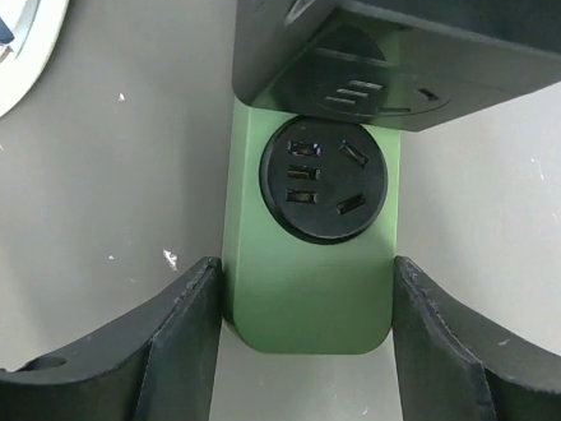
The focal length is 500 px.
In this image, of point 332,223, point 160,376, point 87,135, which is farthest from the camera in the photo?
point 87,135

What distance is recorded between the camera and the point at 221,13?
164mm

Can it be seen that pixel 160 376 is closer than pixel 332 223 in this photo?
Yes

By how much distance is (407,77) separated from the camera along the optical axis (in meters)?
0.099

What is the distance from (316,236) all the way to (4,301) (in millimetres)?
89

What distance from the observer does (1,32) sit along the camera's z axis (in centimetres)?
12.4

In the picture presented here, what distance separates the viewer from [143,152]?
0.507 feet

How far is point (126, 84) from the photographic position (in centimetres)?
15.5

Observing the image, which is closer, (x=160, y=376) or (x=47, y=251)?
(x=160, y=376)

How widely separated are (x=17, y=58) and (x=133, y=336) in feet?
0.310

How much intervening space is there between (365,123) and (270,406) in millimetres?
92

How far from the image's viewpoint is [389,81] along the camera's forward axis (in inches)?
4.03

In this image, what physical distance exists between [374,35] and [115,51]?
10.0 centimetres

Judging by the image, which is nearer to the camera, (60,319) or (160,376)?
(160,376)

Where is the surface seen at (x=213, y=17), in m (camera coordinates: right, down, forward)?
(-0.022, -0.063, 0.164)

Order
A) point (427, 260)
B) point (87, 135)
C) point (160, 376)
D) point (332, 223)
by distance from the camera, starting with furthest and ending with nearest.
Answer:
point (427, 260), point (87, 135), point (332, 223), point (160, 376)

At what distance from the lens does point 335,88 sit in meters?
0.110

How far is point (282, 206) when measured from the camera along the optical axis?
12.8 centimetres

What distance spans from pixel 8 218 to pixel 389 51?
0.116 m

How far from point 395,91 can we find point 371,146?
0.028m

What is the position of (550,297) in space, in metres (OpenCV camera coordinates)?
(0.104, 0.034, 0.186)

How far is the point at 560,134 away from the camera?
0.637 feet

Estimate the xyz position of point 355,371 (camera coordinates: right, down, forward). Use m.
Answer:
(0.025, 0.054, 0.165)
